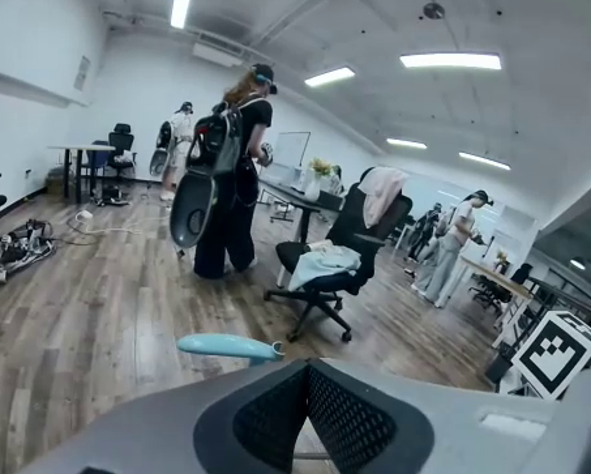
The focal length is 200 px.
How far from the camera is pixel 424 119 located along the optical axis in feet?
14.227

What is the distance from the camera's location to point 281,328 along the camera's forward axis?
3.874 feet

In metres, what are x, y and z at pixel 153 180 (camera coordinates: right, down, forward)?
(-3.049, -1.265, 3.772)

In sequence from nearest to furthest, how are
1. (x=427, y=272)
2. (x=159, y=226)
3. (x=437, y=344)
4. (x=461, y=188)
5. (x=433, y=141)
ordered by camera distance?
(x=437, y=344) < (x=159, y=226) < (x=427, y=272) < (x=461, y=188) < (x=433, y=141)

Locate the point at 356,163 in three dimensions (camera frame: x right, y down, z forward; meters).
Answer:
(1.871, -2.303, 5.870)

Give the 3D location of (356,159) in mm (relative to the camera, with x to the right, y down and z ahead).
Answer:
(1858, -2410, 5818)

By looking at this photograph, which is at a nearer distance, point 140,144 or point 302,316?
point 302,316

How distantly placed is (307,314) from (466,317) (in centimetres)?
259.8

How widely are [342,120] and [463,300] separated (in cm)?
515.5

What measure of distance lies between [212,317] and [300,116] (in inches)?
200.63

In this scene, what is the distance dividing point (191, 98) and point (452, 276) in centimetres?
555.0

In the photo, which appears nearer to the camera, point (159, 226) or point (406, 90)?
point (159, 226)

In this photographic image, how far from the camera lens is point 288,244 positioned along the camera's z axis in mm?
1310

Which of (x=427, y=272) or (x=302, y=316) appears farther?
(x=427, y=272)

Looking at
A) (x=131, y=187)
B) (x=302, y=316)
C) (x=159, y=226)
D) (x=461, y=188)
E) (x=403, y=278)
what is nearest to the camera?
(x=302, y=316)

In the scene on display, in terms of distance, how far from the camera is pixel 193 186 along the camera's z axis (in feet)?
3.918

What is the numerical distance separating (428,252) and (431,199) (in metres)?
3.511

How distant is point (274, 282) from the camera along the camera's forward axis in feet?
5.535

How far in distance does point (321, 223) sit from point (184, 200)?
3864mm

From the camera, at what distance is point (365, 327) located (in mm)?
1421

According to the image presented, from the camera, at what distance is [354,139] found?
552.6cm

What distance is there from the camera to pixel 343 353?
43.28 inches

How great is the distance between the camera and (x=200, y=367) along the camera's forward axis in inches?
30.09
